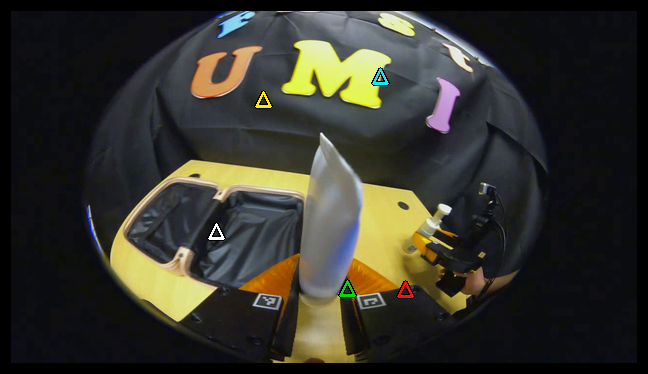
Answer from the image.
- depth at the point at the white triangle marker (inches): 10.7
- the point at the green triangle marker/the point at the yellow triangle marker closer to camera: point at the green triangle marker
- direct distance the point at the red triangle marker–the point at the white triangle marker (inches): 14.1
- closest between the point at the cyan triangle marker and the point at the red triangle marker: point at the red triangle marker
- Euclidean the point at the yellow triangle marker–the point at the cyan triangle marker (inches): 16.3
